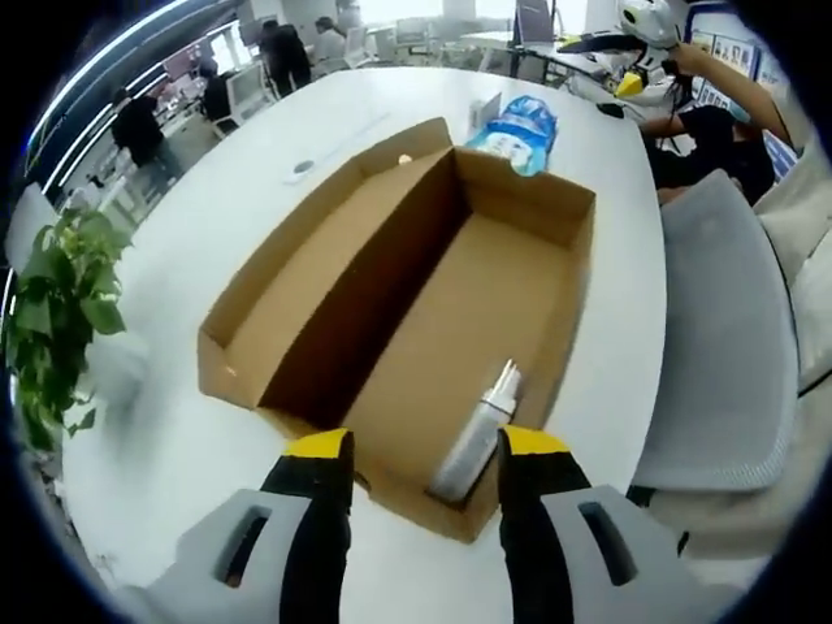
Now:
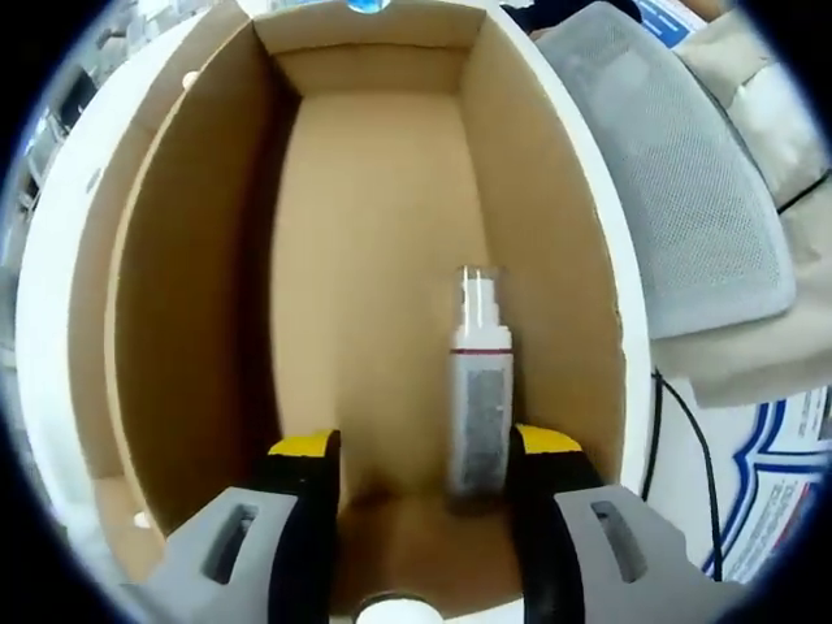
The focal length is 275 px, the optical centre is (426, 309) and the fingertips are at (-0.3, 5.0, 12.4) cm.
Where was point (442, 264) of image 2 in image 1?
[504, 353]
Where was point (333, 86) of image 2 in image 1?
[492, 214]
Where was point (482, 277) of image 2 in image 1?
[516, 369]
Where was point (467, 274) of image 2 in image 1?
[509, 364]
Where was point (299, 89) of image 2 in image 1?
[472, 206]
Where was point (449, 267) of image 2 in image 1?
[506, 357]
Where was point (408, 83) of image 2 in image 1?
[539, 230]
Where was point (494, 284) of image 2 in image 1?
[523, 377]
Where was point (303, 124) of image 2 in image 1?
[468, 229]
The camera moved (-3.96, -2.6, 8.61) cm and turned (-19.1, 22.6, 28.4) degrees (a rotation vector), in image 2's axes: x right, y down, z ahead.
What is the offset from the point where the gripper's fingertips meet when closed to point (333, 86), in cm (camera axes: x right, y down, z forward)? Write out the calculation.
Match in image 1: (492, 214)
Lens distortion: too large to triangulate
Depth by eye ≈ 15.0 cm
Right of the camera ≈ -7.1 cm
Down from the camera ≈ -17.1 cm
Offset = (right, down, depth) - fingertips = (-7.1, -17.1, 15.0) - (-0.3, 5.0, 12.4) = (-6.8, -22.1, 2.6) cm
Would closing now pinch that exact spot? no
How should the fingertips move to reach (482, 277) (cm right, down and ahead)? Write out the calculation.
Match in image 1: (516, 369)
Lens distortion: too large to triangulate
Depth by eye ≈ 13.4 cm
Right of the camera = (x - centre x) * depth / focal length = (482 - 426) * 13.4 / 275 = 2.7 cm
Down from the camera = (y - centre y) * depth / focal length = (277 - 309) * 13.4 / 275 = -1.6 cm
Offset = (right, down, depth) - fingertips = (2.7, -1.6, 13.4) - (-0.3, 5.0, 12.4) = (3.0, -6.6, 1.0) cm
Would closing now pinch that exact spot? no
